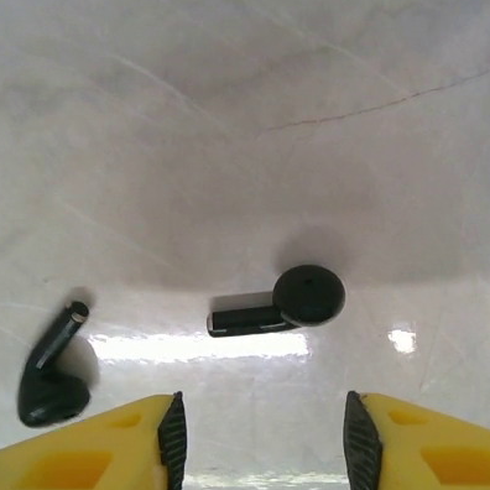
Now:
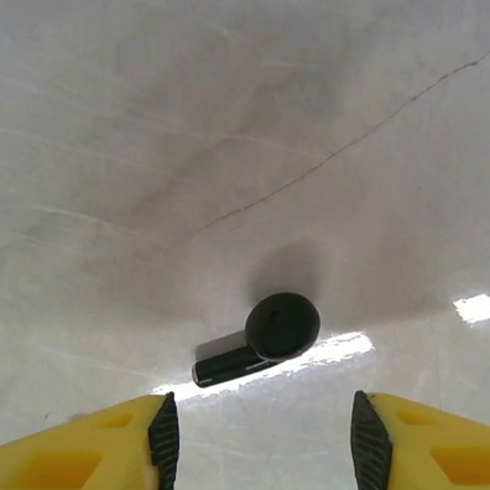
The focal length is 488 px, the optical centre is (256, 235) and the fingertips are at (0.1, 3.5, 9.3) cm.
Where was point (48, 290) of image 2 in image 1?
[97, 147]
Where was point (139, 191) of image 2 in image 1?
[224, 71]
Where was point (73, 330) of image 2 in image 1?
[107, 197]
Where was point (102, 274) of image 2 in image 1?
[157, 146]
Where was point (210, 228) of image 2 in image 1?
[280, 130]
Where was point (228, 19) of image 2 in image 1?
out of view
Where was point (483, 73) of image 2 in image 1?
out of view
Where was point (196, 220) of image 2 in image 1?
[269, 119]
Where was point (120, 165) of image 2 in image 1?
[215, 39]
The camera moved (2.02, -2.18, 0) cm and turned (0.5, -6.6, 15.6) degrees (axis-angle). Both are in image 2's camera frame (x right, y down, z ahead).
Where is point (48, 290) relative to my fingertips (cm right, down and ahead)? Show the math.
Same point in image 1: (97, 147)
Lens distortion: small
Without the rotation = (97, 147) rotated by (-0.5, 6.6, -15.6) degrees = (140, 191)
Disparity in y = 191 − 290 = -99 px
Pixels from centre = 191 − 235 = -44 px
Depth = (focal length × move down − pixels from centre × move ahead) / disparity = (488 × (-2.18) − (-44) × 0) / (-99) = (-1063.84 − 0) / (-99) = -1063.84 / (-99) = 10.7 cm
Right of the camera = (x − centre x) × depth / focal length = (48 − 256) × 10.7 / 488 = -4.6 cm
Down from the camera = (y − centre y) × depth / focal length = (290 − 235) × 10.7 / 488 = 1.2 cm
From the fingertips = (right, down, depth) − fingertips = (-4.6, 1.2, 10.7) − (0.1, 3.5, 9.3) = (-4.7, -2.3, 1.4) cm
Between the fingers? no
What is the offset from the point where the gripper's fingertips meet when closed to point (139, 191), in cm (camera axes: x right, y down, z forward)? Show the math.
Same point in image 1: (224, 71)
Lens distortion: small
Without the rotation = (224, 71) rotated by (-0.5, 6.6, -15.6) degrees = (238, 84)
Disparity in y = 84 − 191 = -107 px
Pixels from centre = 84 − 235 = -151 px
Depth = (focal length × move down − pixels from centre × move ahead) / disparity = (488 × (-2.18) − (-151) × 0) / (-107) = (-1063.84 − 0) / (-107) = -1063.84 / (-107) = 9.9 cm
Right of the camera = (x − centre x) × depth / focal length = (139 − 256) × 9.9 / 488 = -2.4 cm
Down from the camera = (y − centre y) × depth / focal length = (191 − 235) × 9.9 / 488 = -0.9 cm
From the fingertips = (right, down, depth) − fingertips = (-2.4, -0.9, 9.9) − (0.1, 3.5, 9.3) = (-2.5, -4.4, 0.6) cm
Between the fingers? no
